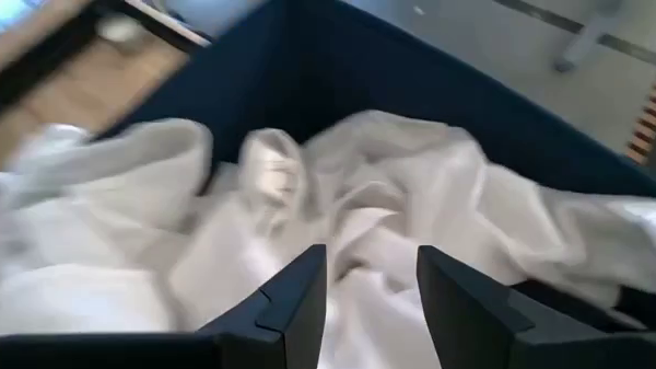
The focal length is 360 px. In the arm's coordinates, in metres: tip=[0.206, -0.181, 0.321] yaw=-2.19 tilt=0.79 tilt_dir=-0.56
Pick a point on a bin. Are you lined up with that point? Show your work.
Bin: at (311, 64)
Where the gripper would land if lowered straight down: (367, 334)
Error right in the image ≈ -0.044 m
Error up in the image ≈ 0.214 m
Image right, in the arm's axes = (cos(yaw), sin(yaw)) = (cos(-2.19), sin(-2.19)) = (-0.580, -0.814)
Image up, in the arm's axes = (-sin(yaw), cos(yaw)) = (0.814, -0.580)
Move = error right × image right + error up × image up = -0.044 × (-0.580, -0.814) + 0.214 × (0.814, -0.580) = (0.200, -0.088) m
New position = tip + move = (0.206, -0.181) + (0.200, -0.088) = (0.406, -0.269) m
Distance to move = √(0.200² + (-0.088)²) = 0.219 m
Lined up (within 0.02 m)? 0.219 ≥ 0.02, so no
